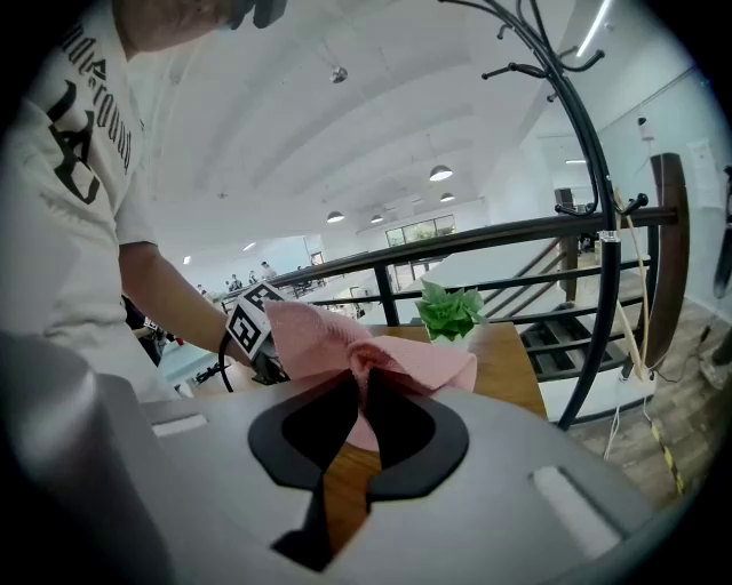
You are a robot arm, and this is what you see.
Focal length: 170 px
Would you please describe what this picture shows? A fisheye view from a gripper shows its black jaws at a pink cloth above a wooden surface, with a person in a white shirt at the left, a leafy green plant, and a railing in a bright, white-ceilinged room.
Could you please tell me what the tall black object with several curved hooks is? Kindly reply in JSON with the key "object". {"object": "coat rack"}
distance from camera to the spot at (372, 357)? In camera coordinates, the spot at (372, 357) has a depth of 0.1 meters.
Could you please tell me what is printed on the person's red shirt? The shirt is white, with black lettering.
